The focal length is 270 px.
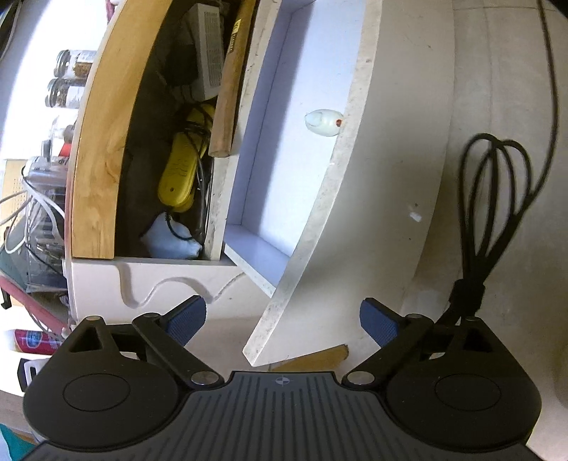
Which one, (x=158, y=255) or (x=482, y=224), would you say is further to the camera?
(x=158, y=255)

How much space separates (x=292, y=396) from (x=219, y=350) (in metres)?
0.347

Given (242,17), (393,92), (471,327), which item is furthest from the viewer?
(242,17)

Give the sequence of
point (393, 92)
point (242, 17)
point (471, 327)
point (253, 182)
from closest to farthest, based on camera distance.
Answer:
point (471, 327)
point (393, 92)
point (242, 17)
point (253, 182)

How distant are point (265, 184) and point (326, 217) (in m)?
0.245

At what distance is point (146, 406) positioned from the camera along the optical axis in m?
0.047

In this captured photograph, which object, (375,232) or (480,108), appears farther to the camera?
(480,108)

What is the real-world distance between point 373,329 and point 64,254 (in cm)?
39.2

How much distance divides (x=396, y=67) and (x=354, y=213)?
103 millimetres

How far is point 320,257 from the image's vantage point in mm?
153

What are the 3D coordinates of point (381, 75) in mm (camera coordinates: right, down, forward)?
(59, -100, 131)

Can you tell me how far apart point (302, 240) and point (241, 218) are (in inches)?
11.08

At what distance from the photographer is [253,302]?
0.338 metres

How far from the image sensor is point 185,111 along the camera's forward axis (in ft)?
1.034

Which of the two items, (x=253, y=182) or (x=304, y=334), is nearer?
(x=304, y=334)

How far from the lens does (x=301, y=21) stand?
32.2 centimetres

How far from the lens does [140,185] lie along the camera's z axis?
1.109 ft

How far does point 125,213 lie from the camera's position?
325mm

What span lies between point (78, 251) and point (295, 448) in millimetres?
280

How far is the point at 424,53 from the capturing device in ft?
0.471

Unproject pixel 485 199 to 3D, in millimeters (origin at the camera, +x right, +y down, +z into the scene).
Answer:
(206, -41, 213)

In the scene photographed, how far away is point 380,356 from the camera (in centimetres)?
7.0

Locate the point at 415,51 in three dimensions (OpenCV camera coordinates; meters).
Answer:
(0.095, -0.136, 0.138)
